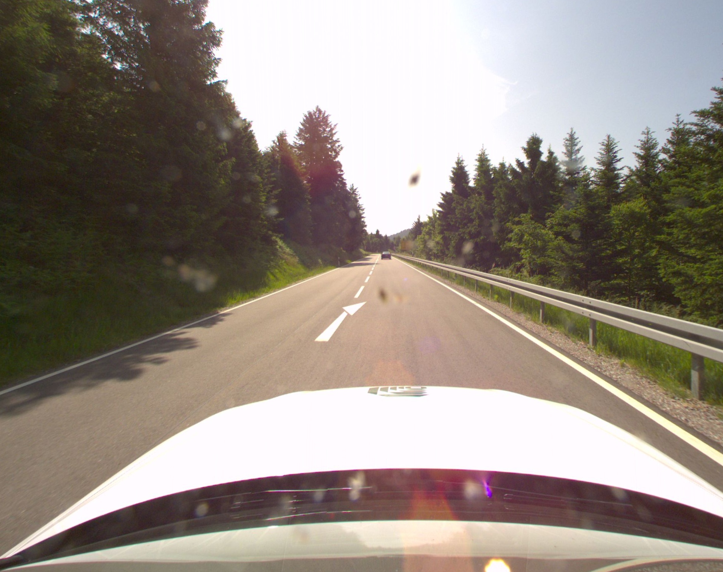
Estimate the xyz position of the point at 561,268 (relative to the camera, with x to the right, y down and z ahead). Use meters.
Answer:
(10.71, -0.92, 18.43)

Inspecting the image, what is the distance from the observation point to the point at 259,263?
23.0m

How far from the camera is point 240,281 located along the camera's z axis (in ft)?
57.6

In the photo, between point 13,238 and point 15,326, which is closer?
point 15,326

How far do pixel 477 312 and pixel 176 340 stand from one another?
21.2 ft

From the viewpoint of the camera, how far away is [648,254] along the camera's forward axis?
18.7m

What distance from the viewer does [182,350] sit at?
253 inches

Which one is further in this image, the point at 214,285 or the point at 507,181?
the point at 507,181

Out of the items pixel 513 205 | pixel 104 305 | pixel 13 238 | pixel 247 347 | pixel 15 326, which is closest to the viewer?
pixel 247 347

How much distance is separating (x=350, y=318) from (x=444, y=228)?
36.8m

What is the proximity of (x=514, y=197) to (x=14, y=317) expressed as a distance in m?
30.2

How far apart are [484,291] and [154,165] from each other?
13558mm

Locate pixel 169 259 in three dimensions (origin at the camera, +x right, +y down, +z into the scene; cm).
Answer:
(-769, -113, 1529)

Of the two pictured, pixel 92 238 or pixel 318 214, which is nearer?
pixel 92 238

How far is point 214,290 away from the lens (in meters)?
14.8

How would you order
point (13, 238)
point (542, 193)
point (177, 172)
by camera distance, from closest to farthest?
point (13, 238) → point (177, 172) → point (542, 193)

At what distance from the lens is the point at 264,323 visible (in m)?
8.53

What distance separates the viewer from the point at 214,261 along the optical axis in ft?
58.0

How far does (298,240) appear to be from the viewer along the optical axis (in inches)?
1860

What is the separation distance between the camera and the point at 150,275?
12.6 metres

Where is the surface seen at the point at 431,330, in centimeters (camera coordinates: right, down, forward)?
(137, 82, 695)

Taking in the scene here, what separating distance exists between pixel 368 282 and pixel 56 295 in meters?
11.9

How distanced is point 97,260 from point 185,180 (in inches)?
195
